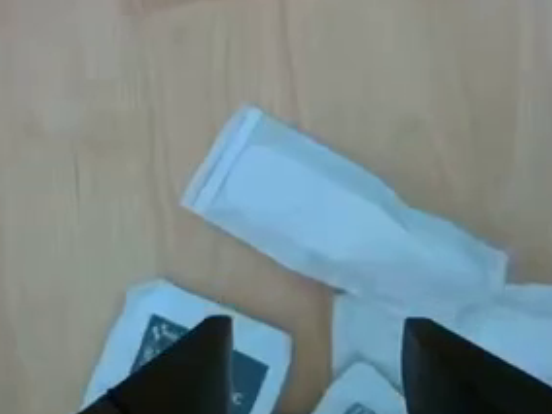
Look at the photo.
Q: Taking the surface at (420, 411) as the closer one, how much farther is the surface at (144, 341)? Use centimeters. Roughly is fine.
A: Just about 9 centimetres.
